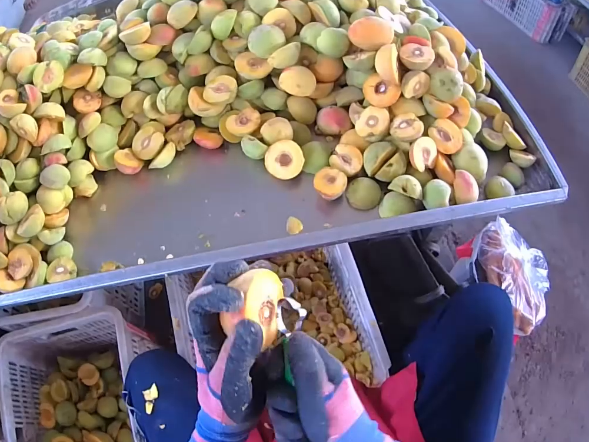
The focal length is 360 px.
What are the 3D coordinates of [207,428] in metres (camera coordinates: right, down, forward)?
(-0.070, 0.170, 0.258)

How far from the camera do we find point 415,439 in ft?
1.272

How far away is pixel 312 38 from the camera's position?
57.1 centimetres

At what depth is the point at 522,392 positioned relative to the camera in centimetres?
80.4

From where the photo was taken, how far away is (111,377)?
752 mm

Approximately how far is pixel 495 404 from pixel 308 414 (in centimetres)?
30.6

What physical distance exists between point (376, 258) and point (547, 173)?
438 mm

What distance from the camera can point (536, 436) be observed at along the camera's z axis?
0.729 meters

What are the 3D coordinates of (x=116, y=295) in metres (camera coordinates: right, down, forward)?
(-0.415, 0.167, 0.760)

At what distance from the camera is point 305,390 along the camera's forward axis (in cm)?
24.8

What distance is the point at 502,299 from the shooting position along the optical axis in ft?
1.351

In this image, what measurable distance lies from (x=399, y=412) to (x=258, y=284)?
0.345m

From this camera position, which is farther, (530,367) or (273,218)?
(530,367)

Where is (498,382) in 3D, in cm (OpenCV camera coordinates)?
(27.2, 19.7, 38.3)

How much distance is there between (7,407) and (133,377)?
40.1cm

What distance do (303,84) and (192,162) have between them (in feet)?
0.805

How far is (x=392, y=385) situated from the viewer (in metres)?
0.518

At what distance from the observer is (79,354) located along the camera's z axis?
797mm

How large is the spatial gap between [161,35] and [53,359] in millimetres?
817
